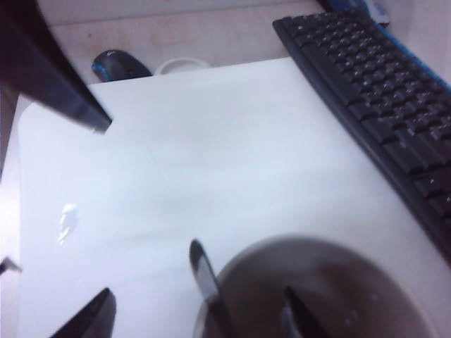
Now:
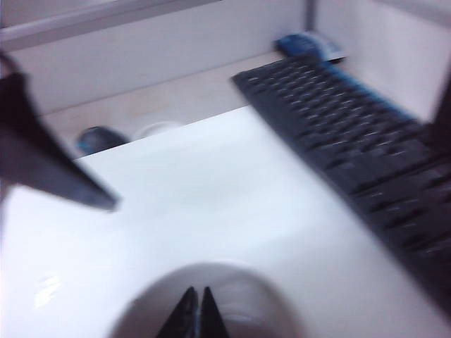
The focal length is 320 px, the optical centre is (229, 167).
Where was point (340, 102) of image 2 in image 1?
[393, 73]
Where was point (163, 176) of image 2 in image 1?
[194, 121]
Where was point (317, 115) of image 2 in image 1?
[369, 82]
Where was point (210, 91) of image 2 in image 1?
[241, 33]
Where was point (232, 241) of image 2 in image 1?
[266, 204]
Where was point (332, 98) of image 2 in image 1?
[384, 66]
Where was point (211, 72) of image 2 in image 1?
[243, 11]
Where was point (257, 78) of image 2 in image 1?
[302, 28]
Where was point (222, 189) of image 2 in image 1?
[257, 146]
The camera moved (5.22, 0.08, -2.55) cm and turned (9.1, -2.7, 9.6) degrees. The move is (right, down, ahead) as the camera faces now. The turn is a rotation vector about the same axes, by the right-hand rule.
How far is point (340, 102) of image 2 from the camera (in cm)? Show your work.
In image 1: (393, 73)
Lens distortion: small
Without the rotation = (393, 73) rotated by (-9.1, 2.7, -9.6) degrees = (392, 98)
Disparity in x = 392 − 340 = 52 px
Pixels from centre = 392 − 229 = 163 px
Depth = (focal length × move right − pixels from centre × move ahead) ÷ disparity = (320 × 5.22 − 163 × (-2.55)) ÷ 52 = (1670.4 − (-415.65)) ÷ 52 = 2086.05 ÷ 52 = 40.1 cm
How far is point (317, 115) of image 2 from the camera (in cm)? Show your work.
In image 1: (369, 82)
Lens distortion: small
Without the rotation = (369, 82) rotated by (-9.1, 2.7, -9.6) degrees = (370, 110)
Disparity in x = 370 − 317 = 53 px
Pixels from centre = 370 − 229 = 141 px
Depth = (focal length × move right − pixels from centre × move ahead) ÷ disparity = (320 × 5.22 − 141 × (-2.55)) ÷ 53 = (1670.4 − (-359.55)) ÷ 53 = 2029.95 ÷ 53 = 38.3 cm
